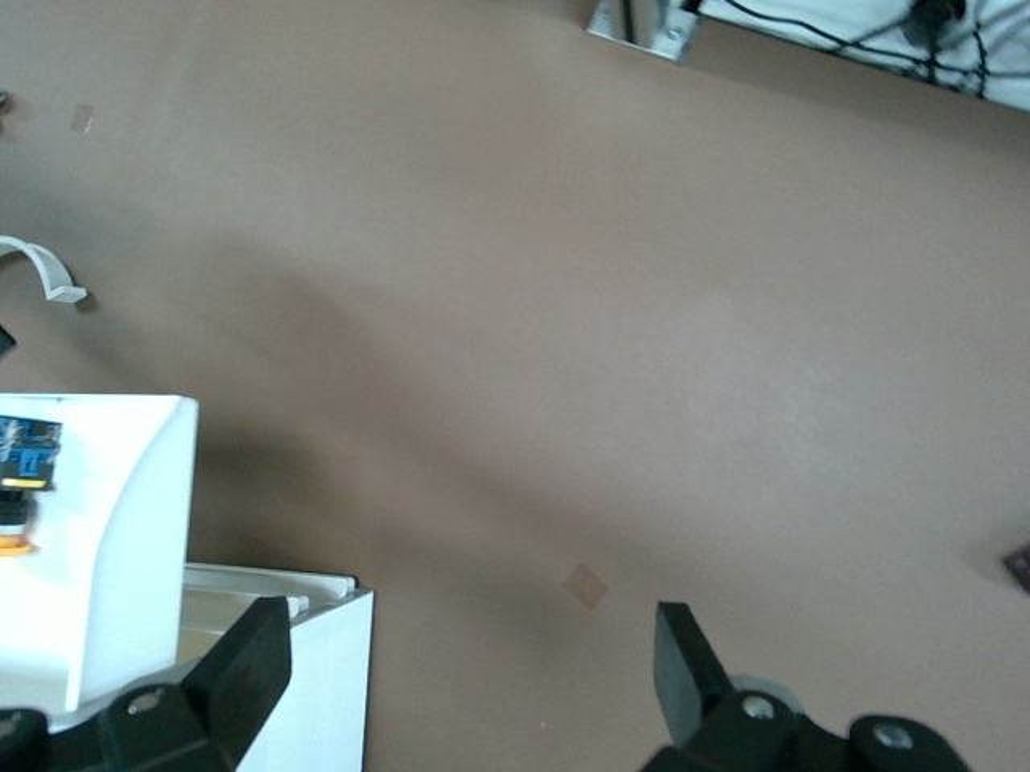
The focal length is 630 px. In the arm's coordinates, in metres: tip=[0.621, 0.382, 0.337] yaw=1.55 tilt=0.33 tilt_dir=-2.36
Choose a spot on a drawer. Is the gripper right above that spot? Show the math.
Drawer: pixel (97, 549)
Spot straight below the gripper: (606, 508)
Offset right in the picture ≈ -0.223 m
Offset up in the picture ≈ -0.001 m
Picture right, in the arm's axes = (cos(yaw), sin(yaw)) = (cos(1.55), sin(1.55)) = (0.021, 1.000)
Picture up, in the arm's axes = (-sin(yaw), cos(yaw)) = (-1.000, 0.021)
Move = offset right * picture right + offset up * picture up = -0.223 * (0.021, 1.000) + (-0.001) * (-1.000, 0.021) = (-0.004, -0.223) m
Target = tip + move = (0.621, 0.382) + (-0.004, -0.223) = (0.617, 0.159) m
Length of the move = sqrt((-0.004)^2 + (-0.223)^2) = 0.223 m
Lined up (within 0.02 m)? 0.223 >= 0.02, so no
